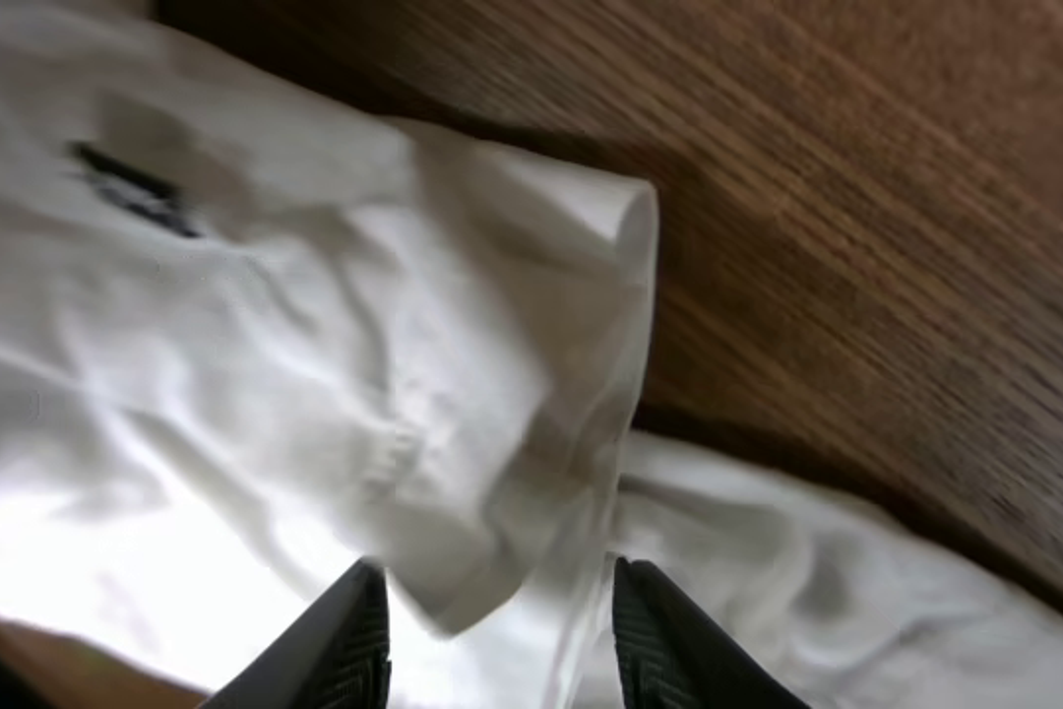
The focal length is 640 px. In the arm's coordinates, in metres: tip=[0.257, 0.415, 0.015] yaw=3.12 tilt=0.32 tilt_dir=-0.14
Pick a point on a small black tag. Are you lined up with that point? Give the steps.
Small black tag: at (134, 190)
Spot straight below the gripper: (530, 553)
Offset right in the picture ≈ -0.066 m
Offset up in the picture ≈ 0.054 m
Picture right, in the arm's axes = (cos(yaw), sin(yaw)) = (cos(3.12), sin(3.12)) = (-1.000, 0.022)
Picture up, in the arm's axes = (-sin(yaw), cos(yaw)) = (-0.022, -1.000)
Move = offset right × picture right + offset up × picture up = -0.066 × (-1.000, 0.022) + 0.054 × (-0.022, -1.000) = (0.065, -0.055) m
Goal = tip + move = (0.257, 0.415) + (0.065, -0.055) = (0.322, 0.360) m
Length of the move = √(0.065² + (-0.055)²) = 0.085 m
Lined up (within 0.02 m)? 0.085 ≥ 0.02, so no
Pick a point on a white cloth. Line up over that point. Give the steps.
White cloth: at (278, 396)
Spot straight below the gripper: (530, 553)
Offset right in the picture ≈ -0.045 m
Offset up in the picture ≈ 0.020 m
Picture right, in the arm's axes = (cos(yaw), sin(yaw)) = (cos(3.12), sin(3.12)) = (-1.000, 0.022)
Picture up, in the arm's axes = (-sin(yaw), cos(yaw)) = (-0.022, -1.000)
Move = offset right × picture right + offset up × picture up = -0.045 × (-1.000, 0.022) + 0.020 × (-0.022, -1.000) = (0.045, -0.021) m
Goal = tip + move = (0.257, 0.415) + (0.045, -0.021) = (0.302, 0.394) m
Length of the move = √(0.045² + (-0.021)²) = 0.050 m
Lined up to begin with (within 0.02 m)? 0.050 ≥ 0.02, so no
